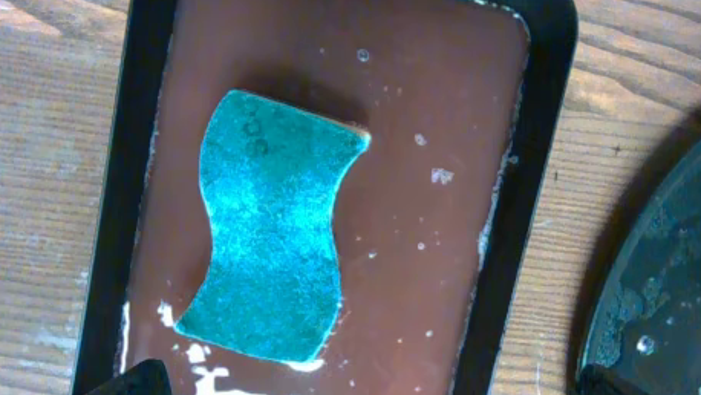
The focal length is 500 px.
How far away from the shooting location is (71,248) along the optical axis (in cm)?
24.9

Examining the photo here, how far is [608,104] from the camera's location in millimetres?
263

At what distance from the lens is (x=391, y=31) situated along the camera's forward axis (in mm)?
246

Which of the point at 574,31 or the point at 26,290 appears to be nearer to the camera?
the point at 574,31

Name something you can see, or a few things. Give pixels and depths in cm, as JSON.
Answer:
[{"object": "teal sponge", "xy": [270, 228], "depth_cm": 22.2}]

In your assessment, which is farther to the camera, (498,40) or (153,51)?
(498,40)

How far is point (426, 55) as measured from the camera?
0.814 feet

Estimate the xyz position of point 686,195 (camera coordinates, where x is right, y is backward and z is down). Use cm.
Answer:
(18.4, -26.2, -0.1)

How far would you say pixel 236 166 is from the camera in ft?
0.713

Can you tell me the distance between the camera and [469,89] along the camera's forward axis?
0.251 metres

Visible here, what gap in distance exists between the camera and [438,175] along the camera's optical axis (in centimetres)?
25.5

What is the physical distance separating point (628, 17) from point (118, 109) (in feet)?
0.835

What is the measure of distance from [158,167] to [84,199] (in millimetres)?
41

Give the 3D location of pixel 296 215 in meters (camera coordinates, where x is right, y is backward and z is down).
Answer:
(-0.024, -0.223, 0.008)

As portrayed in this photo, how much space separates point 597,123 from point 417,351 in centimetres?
15.7

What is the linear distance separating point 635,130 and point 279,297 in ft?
0.689

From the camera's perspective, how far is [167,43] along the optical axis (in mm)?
236

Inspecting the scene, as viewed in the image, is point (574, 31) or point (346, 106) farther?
point (346, 106)
